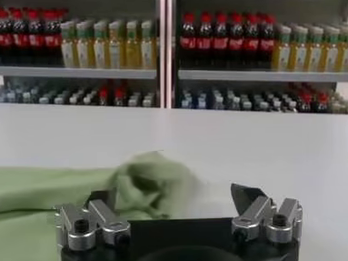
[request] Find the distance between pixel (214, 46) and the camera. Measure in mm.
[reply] 1377 mm.
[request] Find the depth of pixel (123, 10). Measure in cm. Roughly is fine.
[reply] 163 cm.
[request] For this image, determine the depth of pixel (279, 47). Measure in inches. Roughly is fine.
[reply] 53 in.
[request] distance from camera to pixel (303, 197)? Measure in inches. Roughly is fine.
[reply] 13 in.
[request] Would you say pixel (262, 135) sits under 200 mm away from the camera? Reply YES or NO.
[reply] NO.
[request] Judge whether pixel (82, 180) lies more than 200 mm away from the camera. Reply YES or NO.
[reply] YES.
